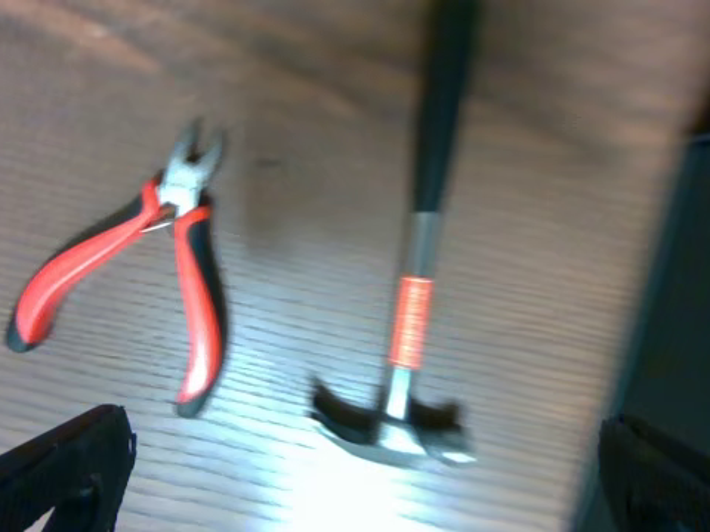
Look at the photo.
The left-right offset of the red pliers with respect to the end effector is three inches left.
From the fingertips, the distance to the hammer comes to four inches.
Moving straight along its axis, the tool tip reaches the level of the red pliers after four inches.
